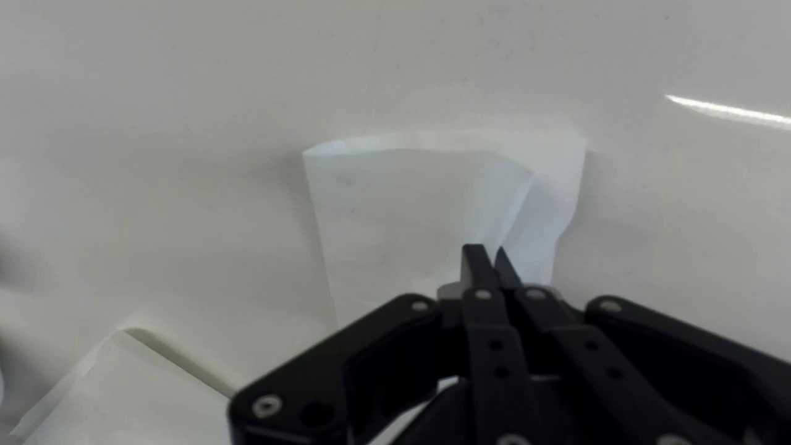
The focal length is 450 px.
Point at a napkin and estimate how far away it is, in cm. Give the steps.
Location: (395, 216)
Edge pixels: (320, 237), (580, 183)
Span in the image = sqrt((580 - 320)**2 + (237 - 183)**2) = 266 px
Real span ~ 12.5 cm
Distance from the camera = focal length * real span / span in the image = 450 * 12.5 / 266 = 21.1 cm
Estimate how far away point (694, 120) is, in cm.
18.1
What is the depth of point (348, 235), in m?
0.226
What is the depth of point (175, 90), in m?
0.206
